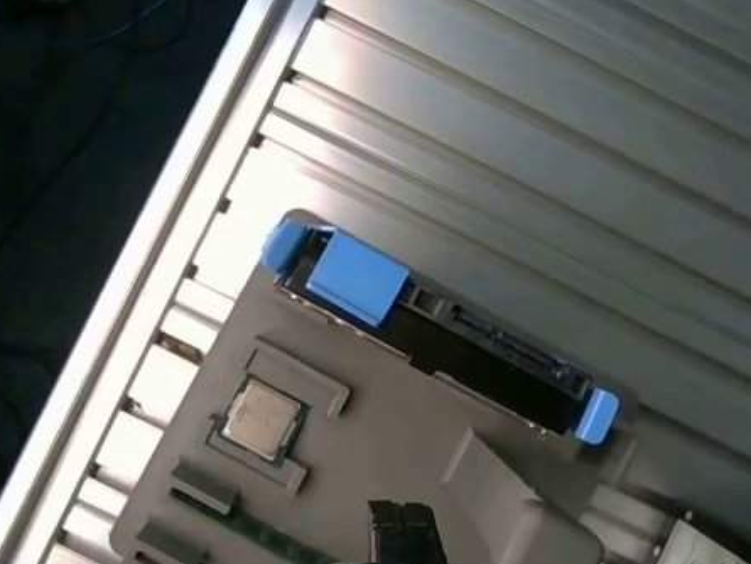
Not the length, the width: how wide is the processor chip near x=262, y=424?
Maybe 3.5 centimetres.
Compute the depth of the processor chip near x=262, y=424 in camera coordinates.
34.5 centimetres, roughly.
